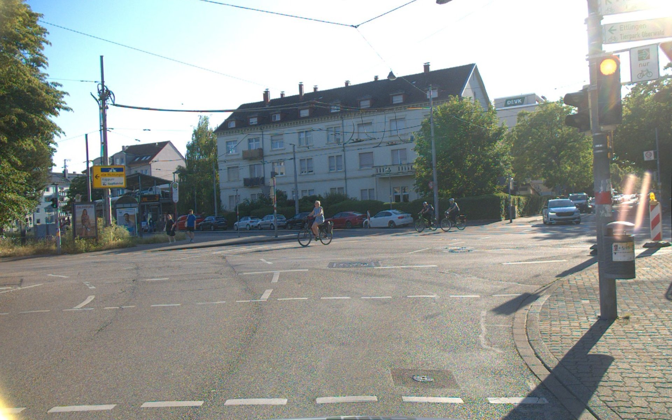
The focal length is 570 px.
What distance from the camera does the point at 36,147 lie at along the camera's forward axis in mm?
36358

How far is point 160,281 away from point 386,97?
2414 inches

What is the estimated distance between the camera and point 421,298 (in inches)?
359

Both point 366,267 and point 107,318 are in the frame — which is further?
point 366,267

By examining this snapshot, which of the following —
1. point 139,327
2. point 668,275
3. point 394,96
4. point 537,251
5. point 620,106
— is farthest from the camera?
point 394,96

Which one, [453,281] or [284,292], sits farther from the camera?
[453,281]

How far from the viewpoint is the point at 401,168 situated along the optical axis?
218ft

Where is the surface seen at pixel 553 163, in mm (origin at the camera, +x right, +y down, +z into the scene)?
(29074, -5624, 77635)

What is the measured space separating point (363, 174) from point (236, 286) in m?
59.9

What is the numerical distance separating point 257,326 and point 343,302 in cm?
199

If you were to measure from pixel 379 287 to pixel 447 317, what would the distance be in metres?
2.74

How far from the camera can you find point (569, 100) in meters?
7.44

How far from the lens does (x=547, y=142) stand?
76.3 meters

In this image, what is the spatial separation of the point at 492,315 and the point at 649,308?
2.00 meters

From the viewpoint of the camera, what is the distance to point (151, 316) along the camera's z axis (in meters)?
8.45

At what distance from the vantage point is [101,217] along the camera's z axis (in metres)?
40.1

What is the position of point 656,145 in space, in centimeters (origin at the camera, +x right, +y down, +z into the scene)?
(2519, -468, 4519)

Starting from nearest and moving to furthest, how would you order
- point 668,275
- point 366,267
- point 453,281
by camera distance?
1. point 668,275
2. point 453,281
3. point 366,267

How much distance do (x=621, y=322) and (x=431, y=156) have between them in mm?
43015

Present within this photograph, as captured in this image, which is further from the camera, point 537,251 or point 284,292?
point 537,251

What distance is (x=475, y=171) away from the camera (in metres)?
50.8

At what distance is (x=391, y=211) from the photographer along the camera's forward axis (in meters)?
45.2

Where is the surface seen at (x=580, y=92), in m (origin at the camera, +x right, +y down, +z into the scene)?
(3.06, -1.39, 7.24)
